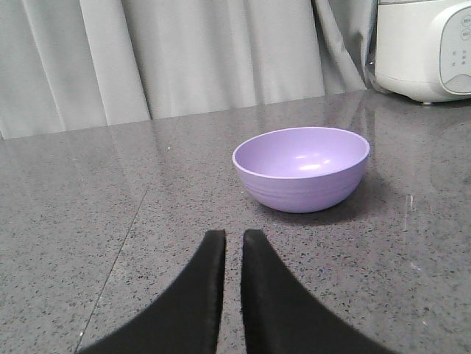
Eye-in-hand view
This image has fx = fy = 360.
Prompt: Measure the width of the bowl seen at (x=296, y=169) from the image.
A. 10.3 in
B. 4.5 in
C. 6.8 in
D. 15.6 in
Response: B

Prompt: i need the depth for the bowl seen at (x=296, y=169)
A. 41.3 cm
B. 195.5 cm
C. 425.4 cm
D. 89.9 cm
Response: A

